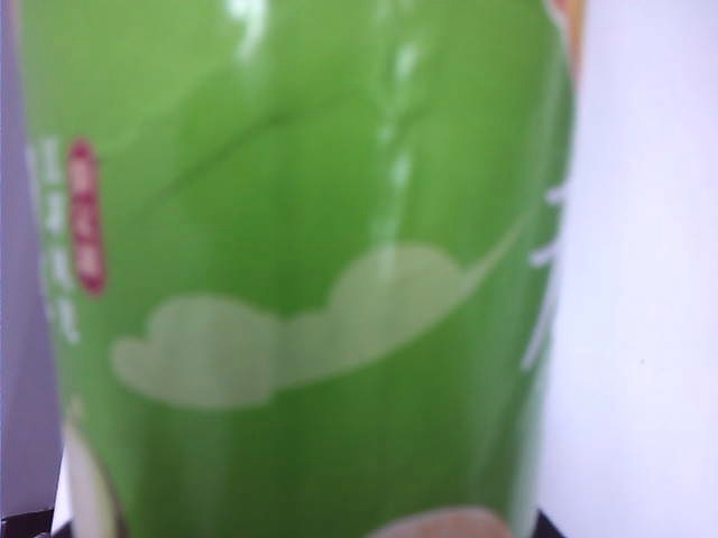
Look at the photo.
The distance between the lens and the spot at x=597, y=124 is 27.8 cm.
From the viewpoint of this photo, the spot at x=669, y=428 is 22.8 cm away.
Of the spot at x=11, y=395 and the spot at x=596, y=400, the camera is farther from the spot at x=11, y=395.
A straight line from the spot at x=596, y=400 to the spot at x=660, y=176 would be 11.8 cm long.
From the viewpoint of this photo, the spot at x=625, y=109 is 27.6 cm away.
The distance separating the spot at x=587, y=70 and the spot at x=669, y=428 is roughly 19.3 cm.
